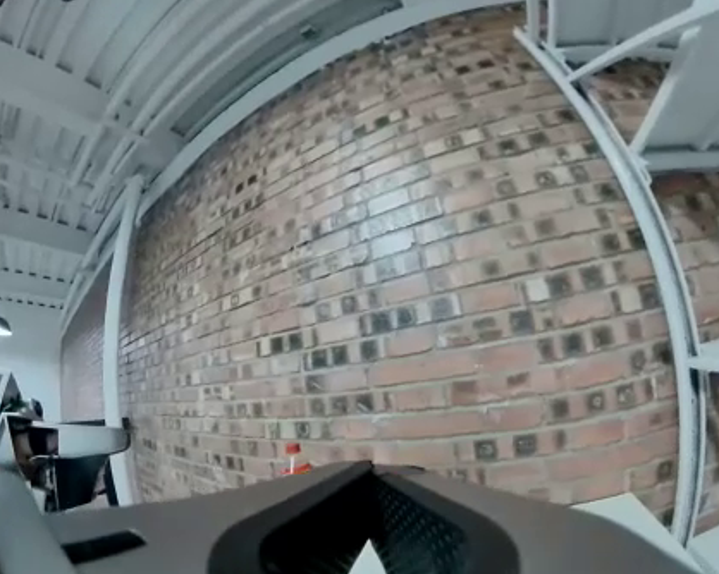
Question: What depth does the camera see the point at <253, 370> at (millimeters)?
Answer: 754

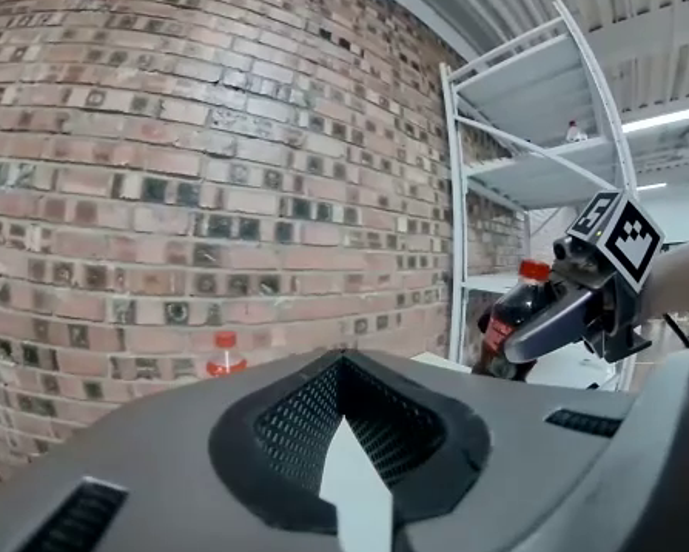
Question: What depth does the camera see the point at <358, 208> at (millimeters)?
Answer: 638

